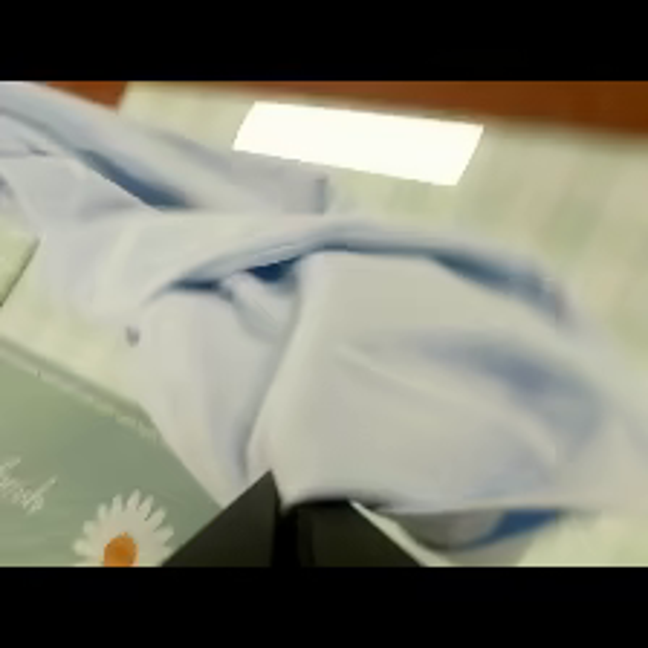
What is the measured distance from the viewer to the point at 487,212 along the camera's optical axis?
56.7 centimetres

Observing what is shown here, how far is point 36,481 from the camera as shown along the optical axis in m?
0.71

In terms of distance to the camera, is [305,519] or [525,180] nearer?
[305,519]

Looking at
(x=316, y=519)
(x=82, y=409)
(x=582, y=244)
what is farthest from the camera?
(x=82, y=409)

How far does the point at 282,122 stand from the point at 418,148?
175 millimetres

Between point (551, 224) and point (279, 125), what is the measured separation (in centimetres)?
33.2

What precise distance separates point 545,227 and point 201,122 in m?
0.44

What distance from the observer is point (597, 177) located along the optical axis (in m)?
0.54

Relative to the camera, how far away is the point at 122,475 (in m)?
0.67

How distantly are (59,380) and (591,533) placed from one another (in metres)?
0.56

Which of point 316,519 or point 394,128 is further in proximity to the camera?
point 394,128

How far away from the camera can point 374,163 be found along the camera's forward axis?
0.66 m

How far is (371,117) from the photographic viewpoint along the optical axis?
2.231 feet

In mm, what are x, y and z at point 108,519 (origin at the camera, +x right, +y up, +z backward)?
(-171, -158, -656)

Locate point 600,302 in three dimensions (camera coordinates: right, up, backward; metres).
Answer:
(0.242, 0.044, -0.505)

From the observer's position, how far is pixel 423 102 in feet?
2.15

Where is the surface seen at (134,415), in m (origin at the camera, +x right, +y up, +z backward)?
(-0.153, -0.058, -0.691)

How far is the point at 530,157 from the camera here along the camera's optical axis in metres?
0.57

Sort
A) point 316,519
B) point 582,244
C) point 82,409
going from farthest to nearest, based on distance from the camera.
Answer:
point 82,409, point 582,244, point 316,519

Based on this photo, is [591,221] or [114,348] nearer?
[591,221]

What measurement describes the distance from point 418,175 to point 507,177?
88mm

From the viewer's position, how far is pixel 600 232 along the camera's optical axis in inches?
20.41

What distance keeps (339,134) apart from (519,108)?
17.8 centimetres
